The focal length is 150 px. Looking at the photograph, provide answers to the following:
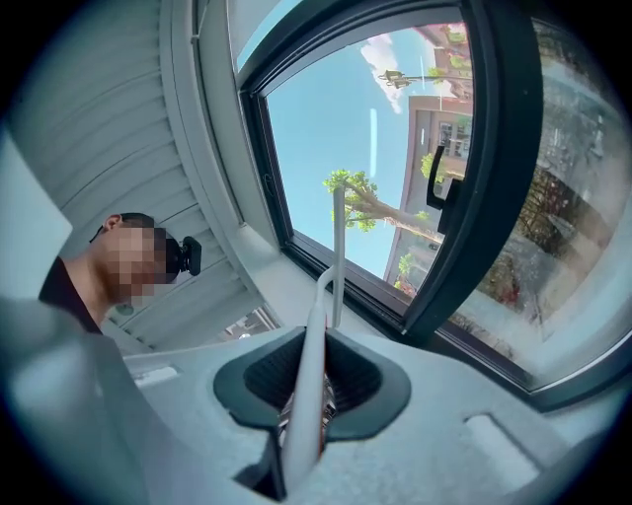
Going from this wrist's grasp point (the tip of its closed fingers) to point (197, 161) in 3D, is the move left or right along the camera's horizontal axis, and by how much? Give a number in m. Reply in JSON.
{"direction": "left", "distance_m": 0.941}

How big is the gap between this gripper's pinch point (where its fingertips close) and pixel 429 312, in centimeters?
37.3

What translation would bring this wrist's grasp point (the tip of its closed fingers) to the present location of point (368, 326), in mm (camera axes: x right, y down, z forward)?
(193, 208, 392)

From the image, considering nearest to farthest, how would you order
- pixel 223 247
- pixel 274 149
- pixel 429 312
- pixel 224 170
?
pixel 429 312, pixel 274 149, pixel 224 170, pixel 223 247

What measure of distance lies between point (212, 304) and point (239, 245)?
130.2 cm

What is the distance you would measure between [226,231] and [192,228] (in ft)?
1.347

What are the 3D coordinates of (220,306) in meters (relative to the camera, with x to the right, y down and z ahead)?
(-1.342, 0.712, 1.815)

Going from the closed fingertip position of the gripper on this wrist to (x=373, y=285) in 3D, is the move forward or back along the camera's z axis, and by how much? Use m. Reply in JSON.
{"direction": "forward", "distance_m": 0.419}

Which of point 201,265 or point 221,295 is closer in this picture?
point 201,265

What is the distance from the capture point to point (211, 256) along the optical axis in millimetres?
1506

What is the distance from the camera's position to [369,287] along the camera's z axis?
0.531m

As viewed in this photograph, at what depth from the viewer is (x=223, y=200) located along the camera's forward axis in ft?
3.717

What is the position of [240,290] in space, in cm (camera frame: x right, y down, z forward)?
(-107.2, 49.4, 192.9)

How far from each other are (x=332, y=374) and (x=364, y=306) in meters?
0.473

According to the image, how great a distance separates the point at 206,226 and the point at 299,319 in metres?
1.443

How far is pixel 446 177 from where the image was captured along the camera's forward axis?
7.89 inches

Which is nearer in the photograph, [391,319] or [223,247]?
[391,319]

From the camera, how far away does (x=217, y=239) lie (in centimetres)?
133.7

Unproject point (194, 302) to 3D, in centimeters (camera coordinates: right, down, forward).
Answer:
(-155.6, 59.7, 153.3)

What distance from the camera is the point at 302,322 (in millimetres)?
544

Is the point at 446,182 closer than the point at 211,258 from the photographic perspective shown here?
Yes

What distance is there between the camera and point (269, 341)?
77mm

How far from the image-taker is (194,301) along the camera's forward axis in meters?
1.528

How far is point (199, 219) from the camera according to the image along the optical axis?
4.157ft

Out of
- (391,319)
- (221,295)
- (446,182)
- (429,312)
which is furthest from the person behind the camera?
(221,295)

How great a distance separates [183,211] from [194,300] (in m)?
1.096

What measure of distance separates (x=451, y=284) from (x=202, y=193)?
63.99 inches
